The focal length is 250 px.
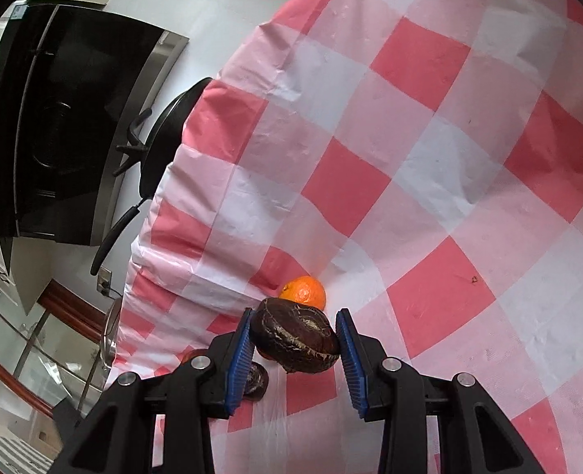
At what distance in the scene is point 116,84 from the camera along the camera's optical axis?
0.507 meters

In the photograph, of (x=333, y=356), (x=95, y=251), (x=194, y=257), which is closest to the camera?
(x=333, y=356)

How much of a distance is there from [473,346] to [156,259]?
0.854 feet

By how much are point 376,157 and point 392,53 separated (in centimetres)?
7.5

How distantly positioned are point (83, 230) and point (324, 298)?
104.2cm

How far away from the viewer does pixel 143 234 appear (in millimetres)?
217

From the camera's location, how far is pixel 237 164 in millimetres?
184

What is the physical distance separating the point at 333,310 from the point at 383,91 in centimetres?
16.6

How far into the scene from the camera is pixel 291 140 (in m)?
0.173

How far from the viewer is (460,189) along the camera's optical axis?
0.127m

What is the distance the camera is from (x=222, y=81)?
0.487 feet

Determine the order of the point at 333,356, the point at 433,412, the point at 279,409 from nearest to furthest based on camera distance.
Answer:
the point at 433,412 < the point at 333,356 < the point at 279,409

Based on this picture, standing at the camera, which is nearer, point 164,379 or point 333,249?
point 164,379

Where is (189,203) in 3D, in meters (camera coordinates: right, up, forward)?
(-0.084, 0.028, 0.196)

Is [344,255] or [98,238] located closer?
[344,255]

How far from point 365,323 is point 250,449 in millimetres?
160

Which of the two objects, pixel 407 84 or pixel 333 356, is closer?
pixel 333 356

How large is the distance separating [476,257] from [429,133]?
80 millimetres

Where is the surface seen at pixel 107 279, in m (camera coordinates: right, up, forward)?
(-1.004, -0.213, 1.096)

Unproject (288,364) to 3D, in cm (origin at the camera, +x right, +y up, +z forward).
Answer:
(-0.1, -5.1, 9.1)

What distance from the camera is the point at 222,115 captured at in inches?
6.41

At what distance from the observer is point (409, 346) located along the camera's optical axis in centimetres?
11.8

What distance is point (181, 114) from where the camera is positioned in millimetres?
383
